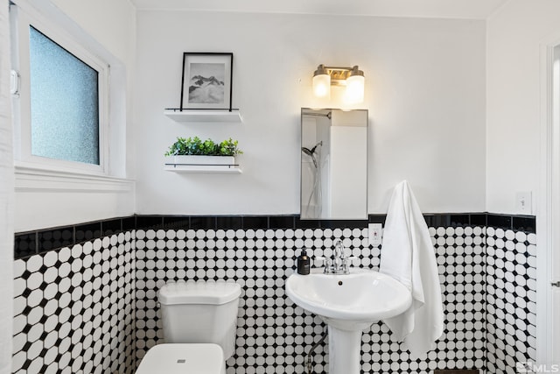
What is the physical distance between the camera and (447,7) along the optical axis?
1687mm

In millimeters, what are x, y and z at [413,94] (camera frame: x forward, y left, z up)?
(1773, -775, 539)

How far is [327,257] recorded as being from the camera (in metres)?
1.73

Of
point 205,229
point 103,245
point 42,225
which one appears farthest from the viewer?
point 205,229

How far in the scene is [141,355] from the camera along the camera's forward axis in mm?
1707

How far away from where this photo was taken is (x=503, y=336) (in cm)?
165

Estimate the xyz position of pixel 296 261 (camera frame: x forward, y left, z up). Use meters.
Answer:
(1.71, -0.09, -0.42)

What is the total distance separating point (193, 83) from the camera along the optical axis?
1.71m

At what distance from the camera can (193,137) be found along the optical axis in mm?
1720

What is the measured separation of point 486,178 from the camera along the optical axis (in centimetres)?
180

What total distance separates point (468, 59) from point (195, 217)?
1.83 metres

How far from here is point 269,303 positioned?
172 cm

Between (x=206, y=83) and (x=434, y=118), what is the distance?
1328 mm

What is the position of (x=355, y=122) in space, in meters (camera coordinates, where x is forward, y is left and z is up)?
(1.73, -0.43, 0.37)

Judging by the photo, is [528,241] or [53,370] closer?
[53,370]

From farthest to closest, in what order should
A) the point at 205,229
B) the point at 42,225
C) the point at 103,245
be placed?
the point at 205,229 → the point at 103,245 → the point at 42,225

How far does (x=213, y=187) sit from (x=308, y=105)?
2.34 feet

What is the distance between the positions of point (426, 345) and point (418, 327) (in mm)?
99

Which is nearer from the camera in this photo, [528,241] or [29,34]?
[29,34]

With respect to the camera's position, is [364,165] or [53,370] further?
[364,165]

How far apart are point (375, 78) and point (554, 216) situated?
1.10 metres

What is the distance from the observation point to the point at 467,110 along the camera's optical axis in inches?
70.5

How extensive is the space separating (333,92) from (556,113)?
3.42 ft
